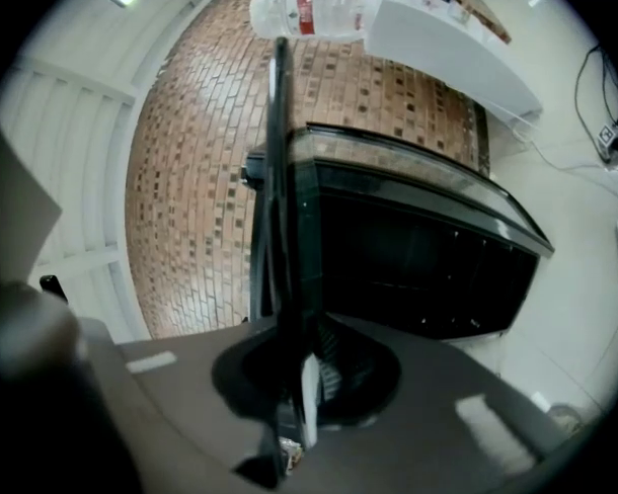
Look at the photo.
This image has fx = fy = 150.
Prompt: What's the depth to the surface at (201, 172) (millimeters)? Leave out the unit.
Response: 612

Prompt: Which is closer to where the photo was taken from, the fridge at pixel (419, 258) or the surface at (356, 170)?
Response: surface at (356, 170)

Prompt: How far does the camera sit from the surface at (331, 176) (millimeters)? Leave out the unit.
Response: 213

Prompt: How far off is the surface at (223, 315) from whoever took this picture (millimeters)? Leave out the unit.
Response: 796

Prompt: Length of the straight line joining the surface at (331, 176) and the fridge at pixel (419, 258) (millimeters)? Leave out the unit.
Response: 562

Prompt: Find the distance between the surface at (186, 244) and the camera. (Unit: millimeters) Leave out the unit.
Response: 710

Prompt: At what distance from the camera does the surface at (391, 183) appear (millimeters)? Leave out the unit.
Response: 201

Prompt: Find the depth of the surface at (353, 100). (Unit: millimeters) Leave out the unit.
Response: 489

